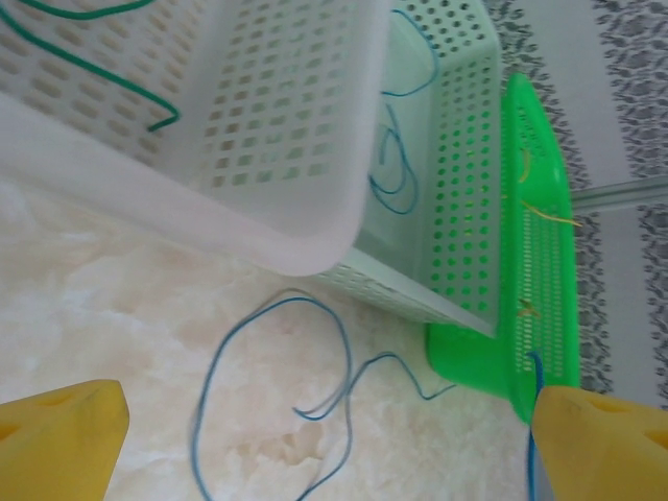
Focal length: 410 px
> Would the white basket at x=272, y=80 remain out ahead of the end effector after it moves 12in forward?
No
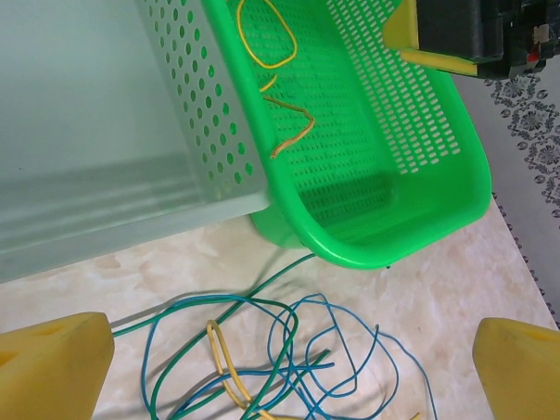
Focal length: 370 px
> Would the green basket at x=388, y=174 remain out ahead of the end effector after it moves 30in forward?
No
